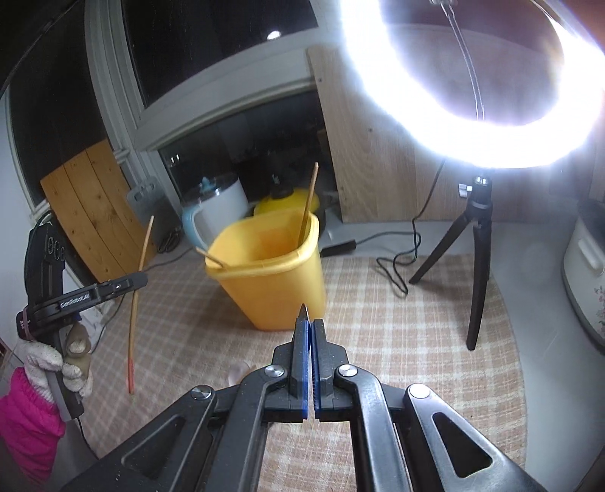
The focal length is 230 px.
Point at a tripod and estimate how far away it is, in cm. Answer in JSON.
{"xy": [480, 205], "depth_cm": 18.9}
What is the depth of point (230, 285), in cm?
27.6
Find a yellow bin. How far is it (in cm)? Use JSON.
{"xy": [269, 275], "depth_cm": 25.4}
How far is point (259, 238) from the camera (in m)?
0.35
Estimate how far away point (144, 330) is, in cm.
41.4
